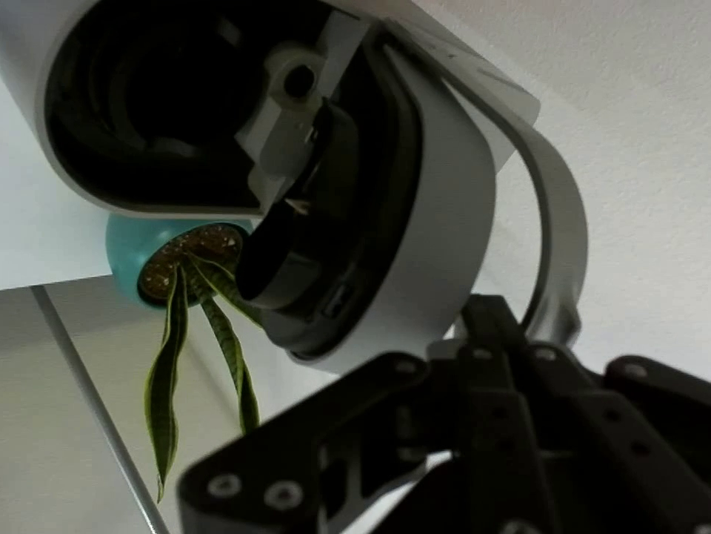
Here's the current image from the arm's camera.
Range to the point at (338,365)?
17.6 cm
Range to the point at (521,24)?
60.0 cm
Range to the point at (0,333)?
113.4 cm
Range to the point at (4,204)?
52.4 cm
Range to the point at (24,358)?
112.9 cm
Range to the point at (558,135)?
59.6 cm
